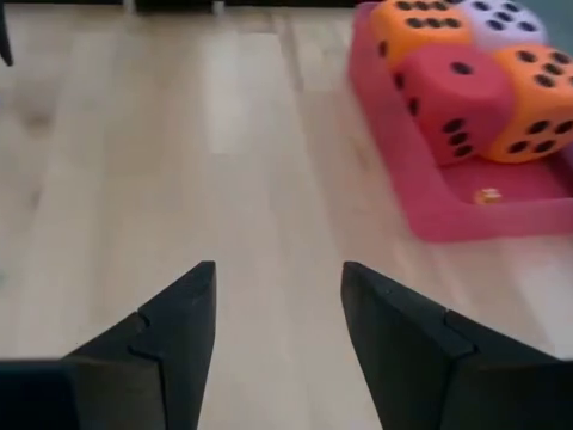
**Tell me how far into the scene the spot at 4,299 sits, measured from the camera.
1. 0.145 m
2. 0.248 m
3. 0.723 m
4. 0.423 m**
2

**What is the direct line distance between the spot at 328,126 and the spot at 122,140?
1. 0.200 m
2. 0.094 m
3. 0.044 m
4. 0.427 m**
1

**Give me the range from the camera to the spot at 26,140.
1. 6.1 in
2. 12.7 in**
2

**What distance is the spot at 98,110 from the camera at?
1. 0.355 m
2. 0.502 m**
1

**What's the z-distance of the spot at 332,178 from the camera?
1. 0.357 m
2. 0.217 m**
1

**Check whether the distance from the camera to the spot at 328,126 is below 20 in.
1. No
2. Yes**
2

